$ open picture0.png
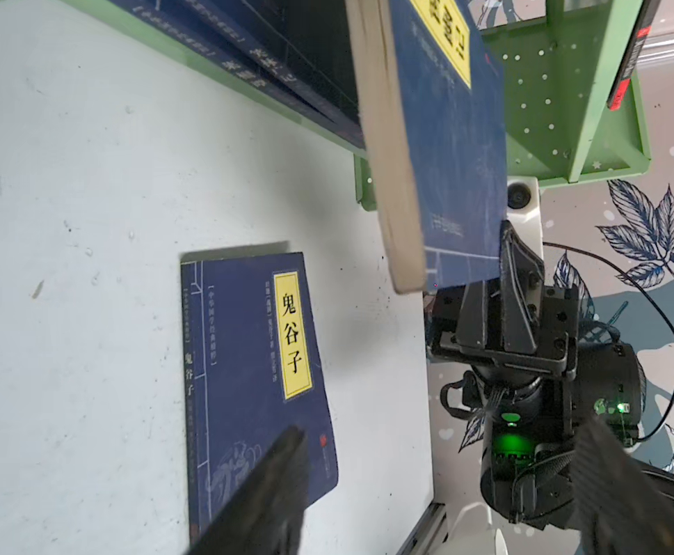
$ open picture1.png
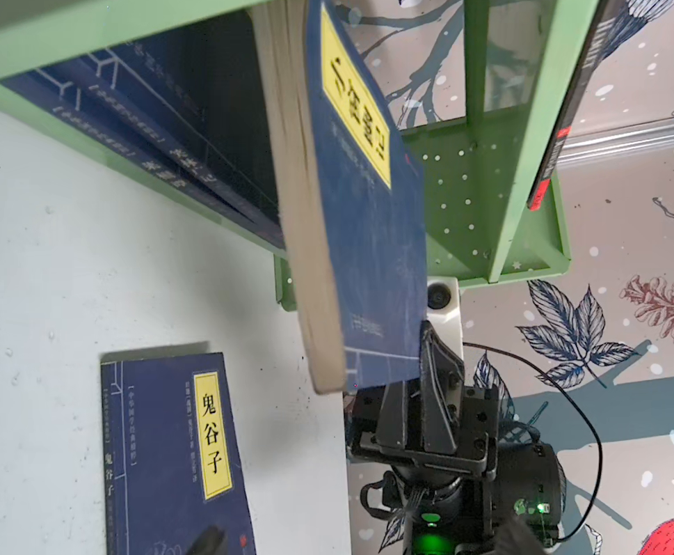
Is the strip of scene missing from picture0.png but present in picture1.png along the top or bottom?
top
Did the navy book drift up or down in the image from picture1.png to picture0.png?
up
